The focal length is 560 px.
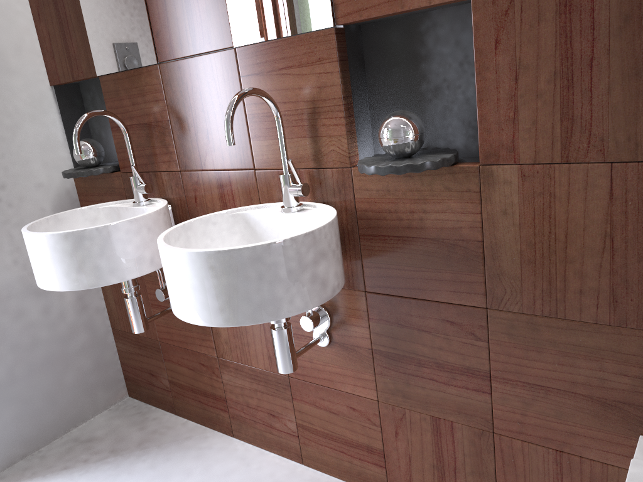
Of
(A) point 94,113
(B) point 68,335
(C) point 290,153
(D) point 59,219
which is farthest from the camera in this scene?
(B) point 68,335

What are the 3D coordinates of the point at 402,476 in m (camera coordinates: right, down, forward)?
(0.22, 0.64, 1.53)

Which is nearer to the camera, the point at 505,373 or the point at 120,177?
the point at 505,373

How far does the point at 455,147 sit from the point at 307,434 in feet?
3.23

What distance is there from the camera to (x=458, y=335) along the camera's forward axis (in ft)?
4.22

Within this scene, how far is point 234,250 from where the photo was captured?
43.1 inches

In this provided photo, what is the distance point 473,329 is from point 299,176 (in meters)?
0.57

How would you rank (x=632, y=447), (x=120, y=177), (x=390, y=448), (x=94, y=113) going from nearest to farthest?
(x=632, y=447) < (x=390, y=448) < (x=94, y=113) < (x=120, y=177)

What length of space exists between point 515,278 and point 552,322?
115mm

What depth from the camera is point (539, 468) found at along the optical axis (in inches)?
49.7

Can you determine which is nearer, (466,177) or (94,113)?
(466,177)

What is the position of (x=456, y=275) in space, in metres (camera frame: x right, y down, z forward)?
(0.30, 0.08, 1.24)

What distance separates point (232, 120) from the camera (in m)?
1.22

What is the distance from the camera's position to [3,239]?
1906mm

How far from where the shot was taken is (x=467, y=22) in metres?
1.18

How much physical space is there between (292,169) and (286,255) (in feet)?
0.95

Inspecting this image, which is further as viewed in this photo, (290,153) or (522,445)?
(290,153)

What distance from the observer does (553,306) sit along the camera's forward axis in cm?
113

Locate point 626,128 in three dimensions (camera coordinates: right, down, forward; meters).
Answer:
(0.53, -0.19, 0.96)

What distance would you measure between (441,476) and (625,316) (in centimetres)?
66

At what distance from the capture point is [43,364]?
2.04m

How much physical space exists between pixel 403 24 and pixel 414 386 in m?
0.87

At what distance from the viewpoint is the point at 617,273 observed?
104 cm
